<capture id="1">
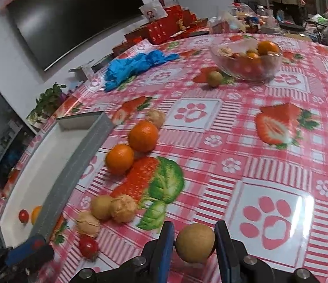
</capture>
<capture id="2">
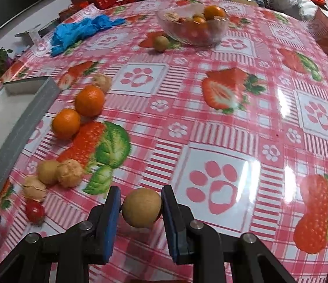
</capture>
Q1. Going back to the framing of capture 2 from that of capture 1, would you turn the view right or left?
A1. Right.

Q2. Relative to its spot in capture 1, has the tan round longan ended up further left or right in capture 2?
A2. Left.

